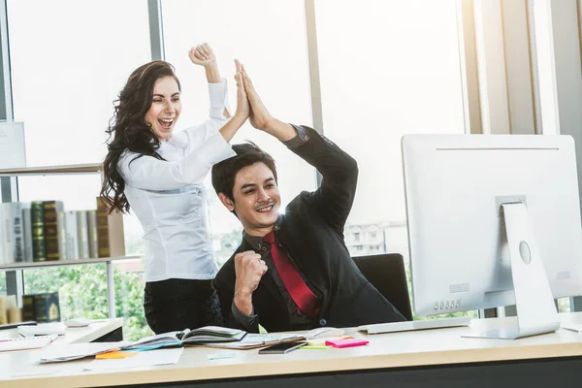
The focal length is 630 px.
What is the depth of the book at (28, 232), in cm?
330.3
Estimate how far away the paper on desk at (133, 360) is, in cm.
150.0
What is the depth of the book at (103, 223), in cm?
336.1
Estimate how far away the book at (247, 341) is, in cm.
168.8
